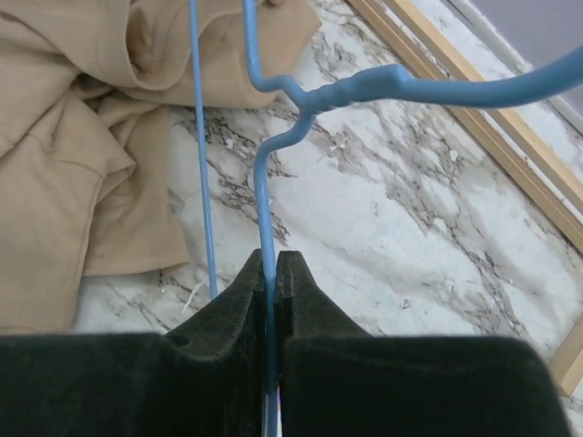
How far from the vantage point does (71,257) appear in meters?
0.262

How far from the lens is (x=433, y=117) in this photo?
40.0 cm

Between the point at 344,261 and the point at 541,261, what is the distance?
188mm

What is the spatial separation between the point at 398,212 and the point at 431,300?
0.246 ft

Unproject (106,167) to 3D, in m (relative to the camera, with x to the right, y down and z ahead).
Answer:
(-0.118, -0.032, 0.272)

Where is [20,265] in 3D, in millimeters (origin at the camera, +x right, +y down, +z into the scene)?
(-163, 28, 257)

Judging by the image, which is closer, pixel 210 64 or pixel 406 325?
pixel 210 64

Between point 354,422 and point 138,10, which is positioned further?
point 138,10

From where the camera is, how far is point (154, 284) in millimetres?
289

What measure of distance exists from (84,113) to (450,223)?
29.5 cm

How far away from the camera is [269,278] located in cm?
11.5

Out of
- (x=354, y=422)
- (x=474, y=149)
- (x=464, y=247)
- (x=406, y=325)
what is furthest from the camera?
(x=474, y=149)

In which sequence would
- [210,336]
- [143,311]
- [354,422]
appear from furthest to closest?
[143,311], [210,336], [354,422]

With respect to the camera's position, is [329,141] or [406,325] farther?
[329,141]

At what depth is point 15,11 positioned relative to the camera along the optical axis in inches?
10.14

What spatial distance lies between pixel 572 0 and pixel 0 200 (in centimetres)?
52.2

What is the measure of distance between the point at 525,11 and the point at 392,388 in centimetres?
53.5

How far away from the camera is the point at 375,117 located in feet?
1.256

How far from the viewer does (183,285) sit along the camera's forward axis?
11.55 inches

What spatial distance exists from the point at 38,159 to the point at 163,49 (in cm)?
10.1

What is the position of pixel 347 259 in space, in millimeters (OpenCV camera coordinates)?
(43, 31, 330)

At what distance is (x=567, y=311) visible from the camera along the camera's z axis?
36.7 centimetres

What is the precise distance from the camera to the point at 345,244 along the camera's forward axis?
0.334 meters
